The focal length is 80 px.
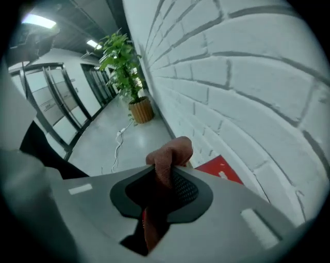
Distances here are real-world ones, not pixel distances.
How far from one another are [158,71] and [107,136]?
1.44 metres

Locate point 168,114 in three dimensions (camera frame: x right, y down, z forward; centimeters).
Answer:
(2.9, -14.8, 73.0)

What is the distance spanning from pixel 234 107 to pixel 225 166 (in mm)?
102

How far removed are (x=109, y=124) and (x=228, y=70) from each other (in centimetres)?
218.8

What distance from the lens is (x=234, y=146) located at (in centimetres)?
13.4

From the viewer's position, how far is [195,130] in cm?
30.3

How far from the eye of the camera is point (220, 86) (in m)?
0.12

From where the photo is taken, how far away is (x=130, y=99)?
1.19 meters

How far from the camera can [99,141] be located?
1255 mm

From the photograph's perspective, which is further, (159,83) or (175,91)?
(159,83)

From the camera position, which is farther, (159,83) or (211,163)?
(159,83)

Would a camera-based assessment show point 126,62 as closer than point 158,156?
No

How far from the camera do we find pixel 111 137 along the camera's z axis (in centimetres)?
123.8

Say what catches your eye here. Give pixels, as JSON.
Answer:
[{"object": "cloth", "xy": [173, 151]}]

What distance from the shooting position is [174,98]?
409 millimetres

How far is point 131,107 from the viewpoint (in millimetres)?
1166

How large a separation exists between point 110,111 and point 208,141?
3.12 m

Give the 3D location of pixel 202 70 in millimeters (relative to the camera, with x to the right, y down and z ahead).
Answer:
(85, -135, 141)
